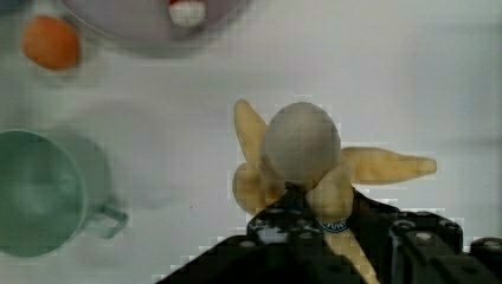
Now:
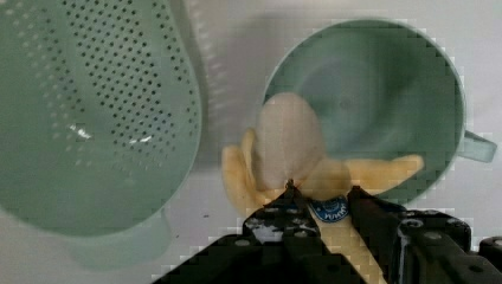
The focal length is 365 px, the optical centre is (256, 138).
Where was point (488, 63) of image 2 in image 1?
out of view
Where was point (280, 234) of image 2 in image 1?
on the gripper
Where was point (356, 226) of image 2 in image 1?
moved
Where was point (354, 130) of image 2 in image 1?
out of view
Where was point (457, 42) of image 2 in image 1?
out of view
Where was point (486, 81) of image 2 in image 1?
out of view
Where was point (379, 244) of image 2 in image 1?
on the gripper
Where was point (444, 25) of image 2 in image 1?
out of view
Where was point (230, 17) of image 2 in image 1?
out of view
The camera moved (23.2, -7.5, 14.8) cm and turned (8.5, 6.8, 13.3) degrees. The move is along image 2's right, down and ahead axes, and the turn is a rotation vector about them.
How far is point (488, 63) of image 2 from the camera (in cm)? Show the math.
Same point in image 1: out of view, so can't triangulate
Depth ≈ 30.7 cm
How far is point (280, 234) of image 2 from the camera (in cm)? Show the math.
Same point in image 1: it moves with the camera, so can't triangulate
Depth ≈ 11.4 cm
